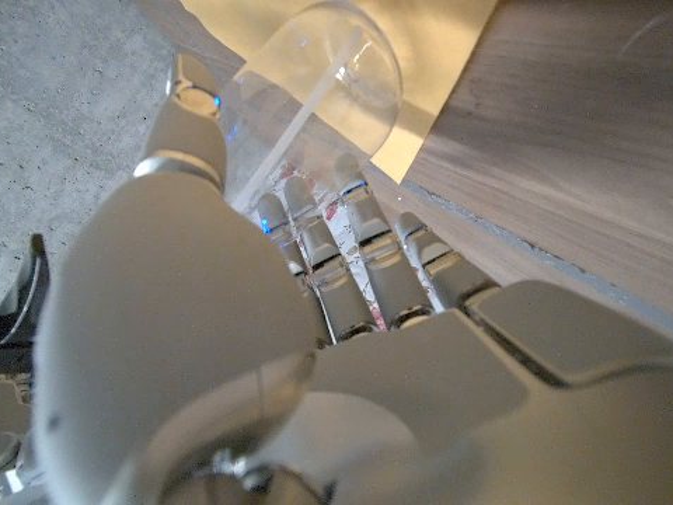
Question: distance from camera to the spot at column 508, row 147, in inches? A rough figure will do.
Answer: Maybe 7in.

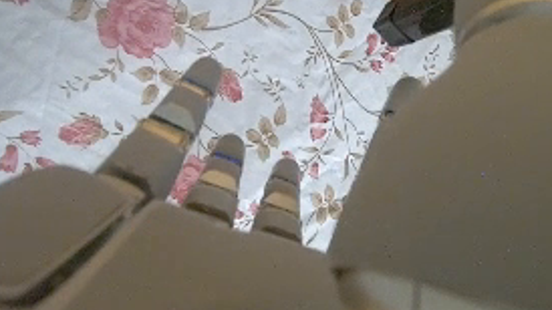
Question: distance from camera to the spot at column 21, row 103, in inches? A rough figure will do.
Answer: Maybe 20in.

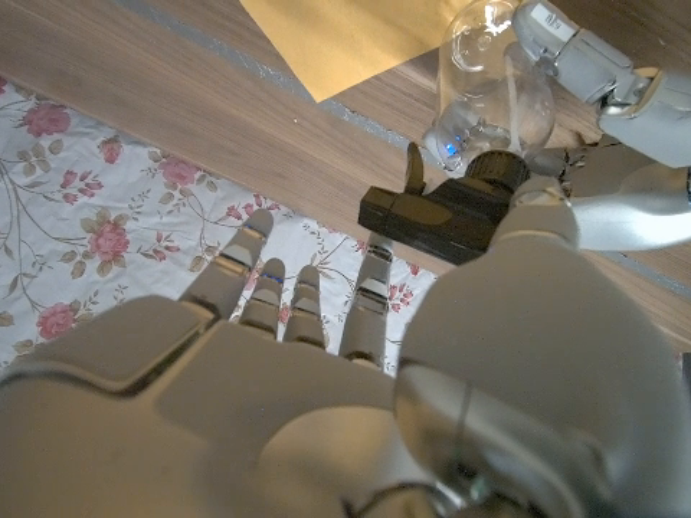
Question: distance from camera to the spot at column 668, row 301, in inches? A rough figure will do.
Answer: Maybe 21in.

